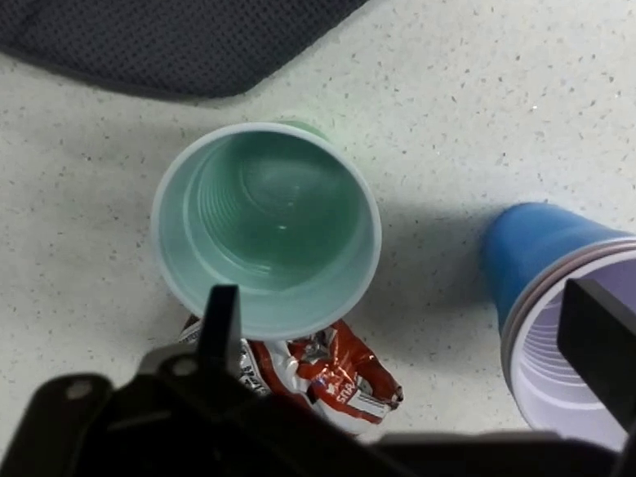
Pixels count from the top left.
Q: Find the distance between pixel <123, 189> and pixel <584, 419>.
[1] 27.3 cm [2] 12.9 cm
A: [1]
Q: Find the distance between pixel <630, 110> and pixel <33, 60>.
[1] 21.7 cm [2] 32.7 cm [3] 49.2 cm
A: [2]
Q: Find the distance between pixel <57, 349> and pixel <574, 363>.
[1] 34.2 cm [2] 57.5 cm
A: [1]
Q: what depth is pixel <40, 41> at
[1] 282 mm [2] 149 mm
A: [1]
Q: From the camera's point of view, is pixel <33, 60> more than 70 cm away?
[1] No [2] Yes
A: [1]
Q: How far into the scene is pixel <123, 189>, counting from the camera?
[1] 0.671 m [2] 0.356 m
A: [2]
